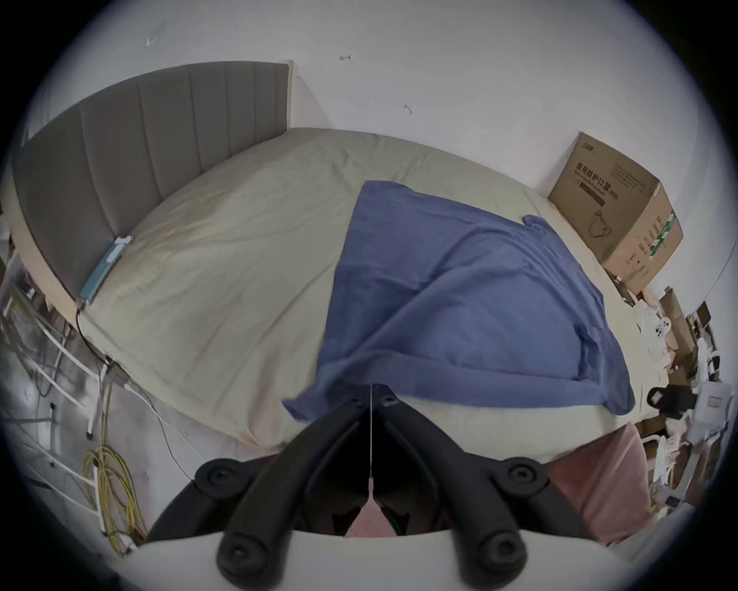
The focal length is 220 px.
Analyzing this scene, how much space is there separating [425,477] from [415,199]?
0.470 metres

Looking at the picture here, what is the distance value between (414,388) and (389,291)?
4.53 inches

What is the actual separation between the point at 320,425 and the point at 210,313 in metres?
0.204

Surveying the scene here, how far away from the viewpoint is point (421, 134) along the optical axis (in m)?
0.853

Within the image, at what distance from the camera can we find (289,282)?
246mm

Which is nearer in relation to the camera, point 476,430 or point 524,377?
point 476,430

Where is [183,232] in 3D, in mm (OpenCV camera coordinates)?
(-318, -109, 276)

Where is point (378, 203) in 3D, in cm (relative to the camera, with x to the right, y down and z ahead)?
(1.8, -17.7, 39.3)

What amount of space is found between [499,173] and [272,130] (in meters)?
1.098

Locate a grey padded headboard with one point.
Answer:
(151, 151)

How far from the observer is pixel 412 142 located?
867mm

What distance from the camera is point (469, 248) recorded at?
1.137ft

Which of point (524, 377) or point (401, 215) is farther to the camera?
point (401, 215)

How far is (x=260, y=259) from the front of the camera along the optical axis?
0.860 ft

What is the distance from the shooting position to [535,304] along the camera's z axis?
12.06 inches

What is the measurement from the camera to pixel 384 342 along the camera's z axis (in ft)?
0.676

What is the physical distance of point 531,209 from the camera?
63.1 centimetres

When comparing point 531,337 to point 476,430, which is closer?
point 476,430
